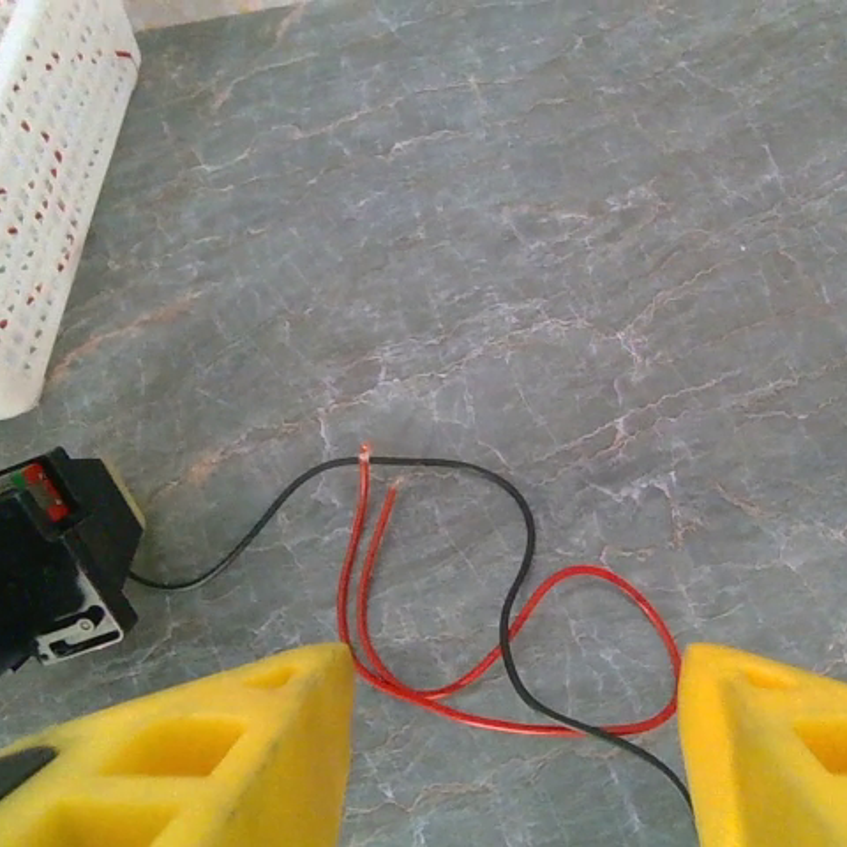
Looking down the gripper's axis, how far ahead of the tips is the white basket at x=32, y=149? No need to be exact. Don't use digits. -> Two hundred ninety-eight millimetres
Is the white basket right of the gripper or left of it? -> Left
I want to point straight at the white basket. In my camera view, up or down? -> Up
